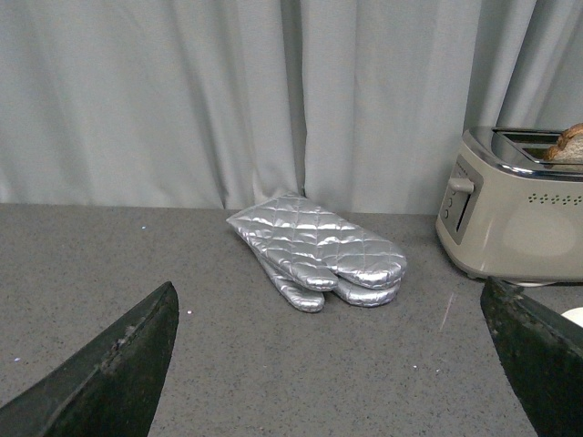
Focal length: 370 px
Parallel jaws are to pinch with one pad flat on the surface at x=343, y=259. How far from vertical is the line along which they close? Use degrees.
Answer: 12
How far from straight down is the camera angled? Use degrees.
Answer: 58
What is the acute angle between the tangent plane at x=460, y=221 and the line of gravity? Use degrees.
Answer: 2
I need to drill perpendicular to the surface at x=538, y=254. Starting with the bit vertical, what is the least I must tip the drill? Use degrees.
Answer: 86
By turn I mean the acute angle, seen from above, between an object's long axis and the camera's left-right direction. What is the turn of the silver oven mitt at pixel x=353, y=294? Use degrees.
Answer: 3
